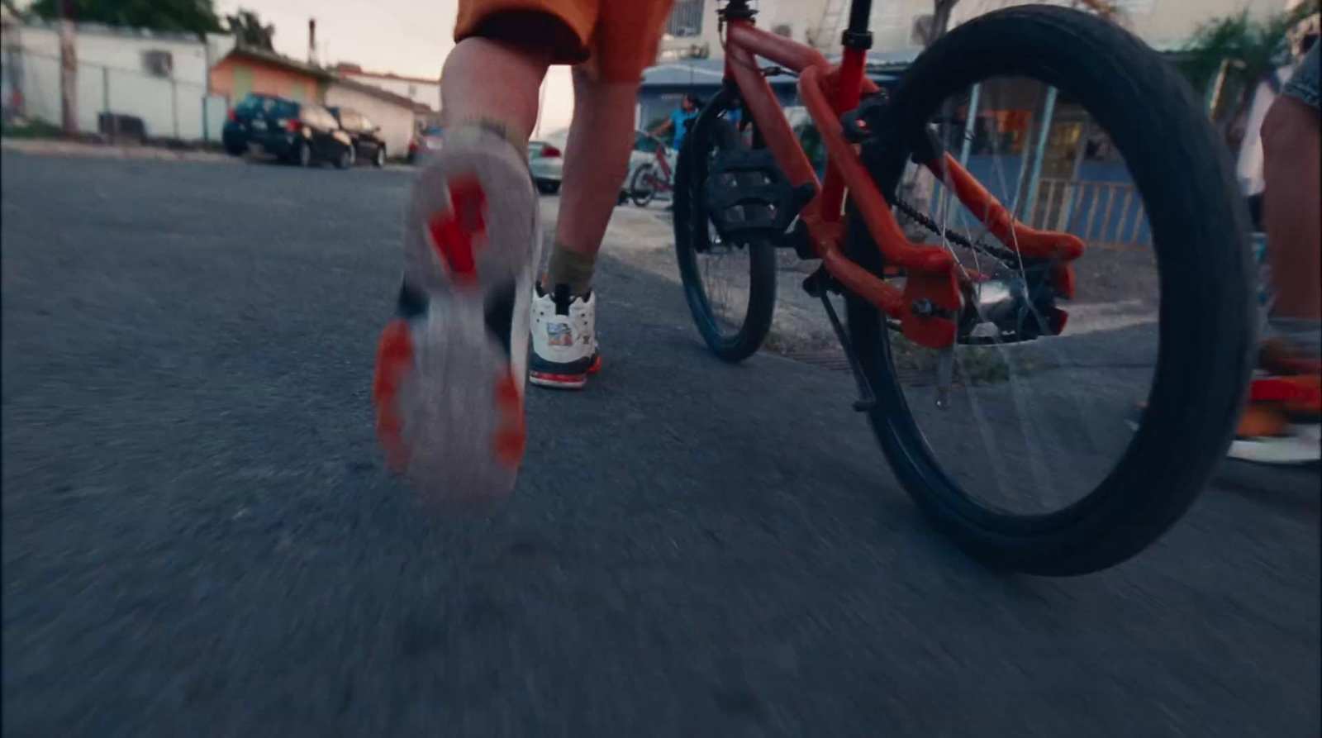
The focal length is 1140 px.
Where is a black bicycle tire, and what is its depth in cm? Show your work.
Pixel: (1183, 284)
Edge pixels: (1084, 15), (1096, 570)
Span in the image = sqrt((1096 - 1084)^2 + (570 - 15)^2) = 555 px
True span ≈ 45.7 cm
Depth = focal length * true span / span in the image = 1140 * 45.7 / 555 = 93.9 cm
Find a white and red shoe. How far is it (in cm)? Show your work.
Pixel: (462, 324)
Edge pixels: (446, 504), (480, 129)
Span in the image = sqrt((480 - 446)^2 + (504 - 129)^2) = 377 px
True span ≈ 31.7 cm
Depth = focal length * true span / span in the image = 1140 * 31.7 / 377 = 95.9 cm
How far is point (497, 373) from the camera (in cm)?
96.1
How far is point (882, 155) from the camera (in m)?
1.26
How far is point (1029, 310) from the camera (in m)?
1.20
